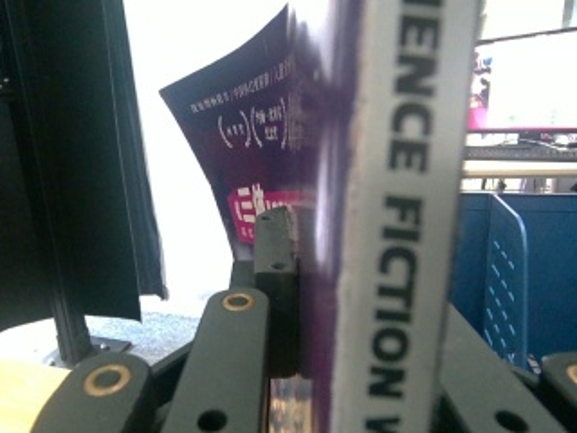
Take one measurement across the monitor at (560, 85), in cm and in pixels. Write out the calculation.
True size ≈ 36.6 cm
Edges: (559, 30), (562, 129)
Apparent size = √((562 − 559)² + (129 − 30)²) = 99 px
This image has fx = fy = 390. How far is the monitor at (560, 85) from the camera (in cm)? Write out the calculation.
Depth = focal length × true size / apparent size = 390 × 36.6 / 99 = 144.2 cm
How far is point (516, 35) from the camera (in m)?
1.550
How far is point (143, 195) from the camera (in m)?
1.893
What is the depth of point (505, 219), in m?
0.260
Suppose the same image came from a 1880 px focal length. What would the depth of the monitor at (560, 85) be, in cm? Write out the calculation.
Depth = focal length × true size / apparent size = 1880 × 36.6 / 99 = 695.0 cm
